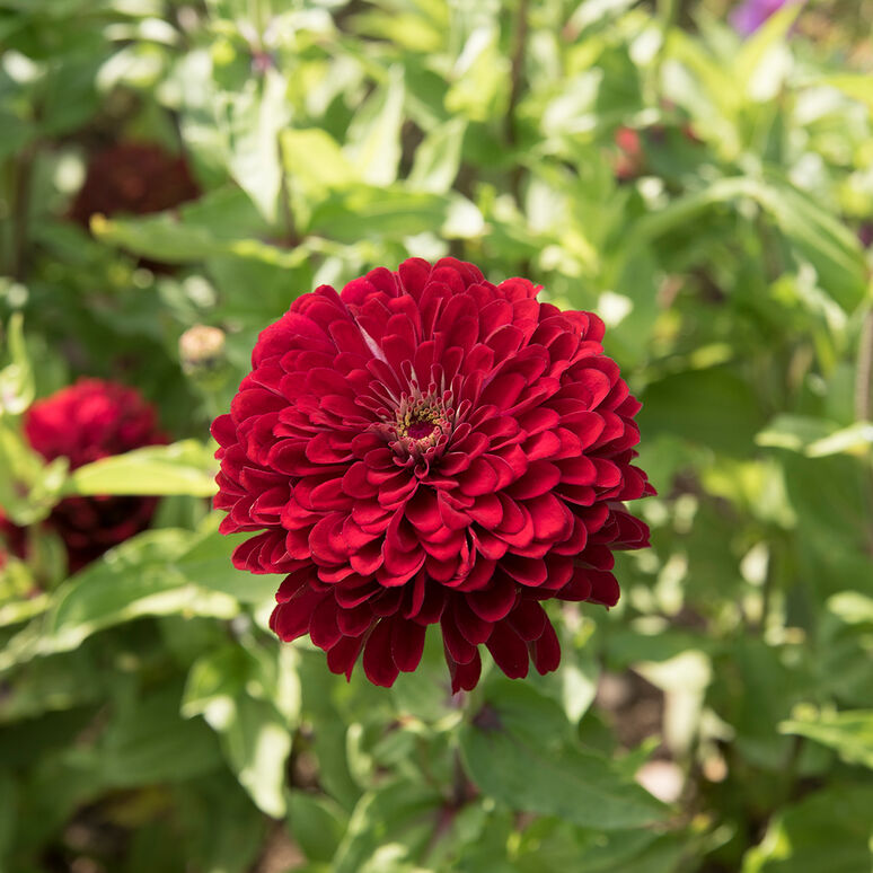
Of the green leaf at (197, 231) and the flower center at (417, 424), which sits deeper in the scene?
green leaf
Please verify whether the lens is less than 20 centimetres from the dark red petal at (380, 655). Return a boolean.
False
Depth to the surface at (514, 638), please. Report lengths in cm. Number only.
32.1
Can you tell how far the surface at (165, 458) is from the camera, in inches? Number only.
17.4
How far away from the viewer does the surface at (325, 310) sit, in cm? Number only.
33.5
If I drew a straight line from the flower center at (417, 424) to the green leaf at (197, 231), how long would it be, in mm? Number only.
160
